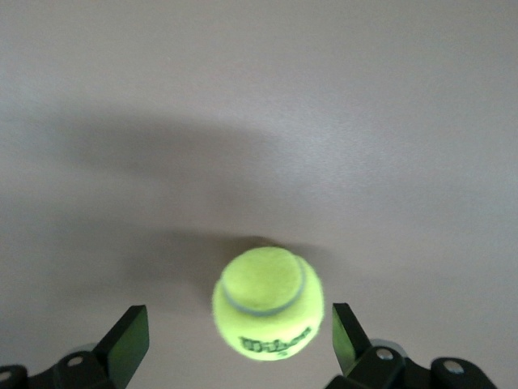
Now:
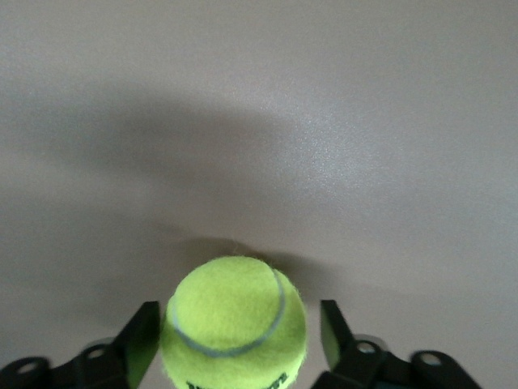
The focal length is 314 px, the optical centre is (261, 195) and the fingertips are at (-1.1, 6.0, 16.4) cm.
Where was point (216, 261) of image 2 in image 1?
[251, 251]
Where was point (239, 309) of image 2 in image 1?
[274, 282]
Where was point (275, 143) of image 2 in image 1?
[276, 153]
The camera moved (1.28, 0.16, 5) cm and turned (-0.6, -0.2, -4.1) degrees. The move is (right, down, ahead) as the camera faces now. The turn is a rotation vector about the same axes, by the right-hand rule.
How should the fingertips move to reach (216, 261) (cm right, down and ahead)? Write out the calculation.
In image 1: (251, 251)
Lens distortion: small
With the camera's turn undone = (251, 251) rotated by (0.6, 0.2, 4.1) degrees = (248, 247)
Shift in x = 248 - 216 = 32 px
Pixels from centre = 248 - 261 = -13 px
Depth = (focal length * move right - pixels from centre * move ahead) / shift = (314 * 1.28 - (-13) * 5) / 32 = (401.92 - (-65)) / 32 = 466.92 / 32 = 14.6 cm
Right of the camera = (x - centre x) * depth / focal length = (216 - 261) * 14.6 / 314 = -2.1 cm
Down from the camera = (y - centre y) * depth / focal length = (261 - 195) * 14.6 / 314 = 3.1 cm
Offset = (right, down, depth) - fingertips = (-2.1, 3.1, 14.6) - (-1.1, 6.0, 16.4) = (-1.0, -2.9, -1.8) cm
If I closed now, would that point be between the fingertips? no
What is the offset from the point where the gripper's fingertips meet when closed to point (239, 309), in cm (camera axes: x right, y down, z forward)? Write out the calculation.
In image 1: (274, 282)
Lens distortion: small
With the camera's turn undone = (274, 282) rotated by (0.6, 0.2, 4.1) degrees = (269, 279)
Shift in x = 269 - 239 = 30 px
Pixels from centre = 269 - 261 = 8 px
Depth = (focal length * move right - pixels from centre * move ahead) / shift = (314 * 1.28 - 8 * 5) / 30 = (401.92 - 40) / 30 = 361.92 / 30 = 12.1 cm
Right of the camera = (x - centre x) * depth / focal length = (239 - 261) * 12.1 / 314 = -0.8 cm
Down from the camera = (y - centre y) * depth / focal length = (309 - 195) * 12.1 / 314 = 4.4 cm
Offset = (right, down, depth) - fingertips = (-0.8, 4.4, 12.1) - (-1.1, 6.0, 16.4) = (0.3, -1.6, -4.3) cm
If I closed now, would that point be between the fingertips? no
